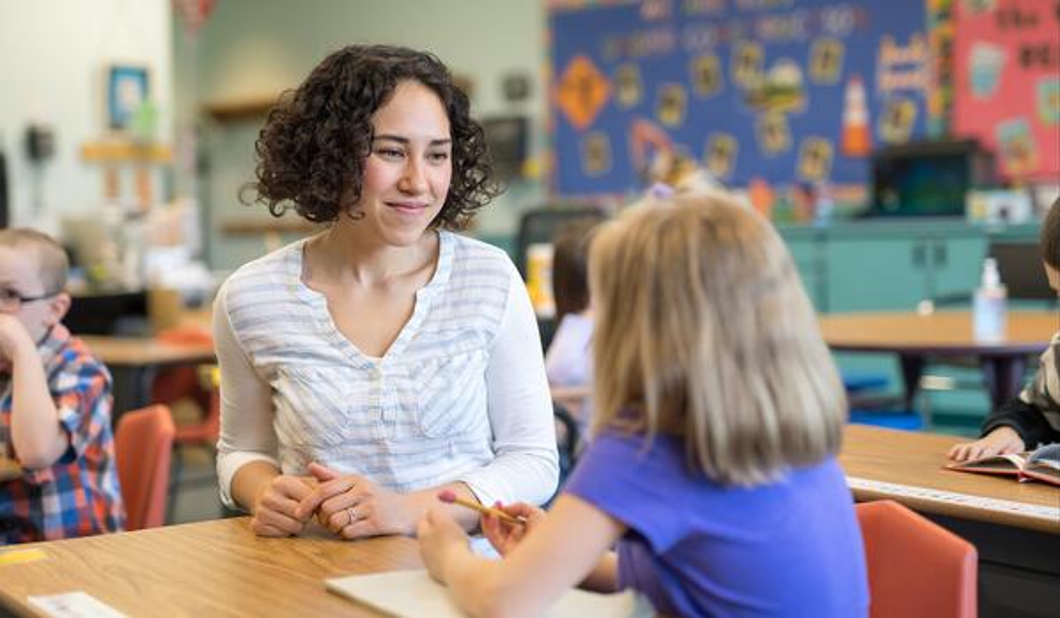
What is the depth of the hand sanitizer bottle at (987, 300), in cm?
368.2
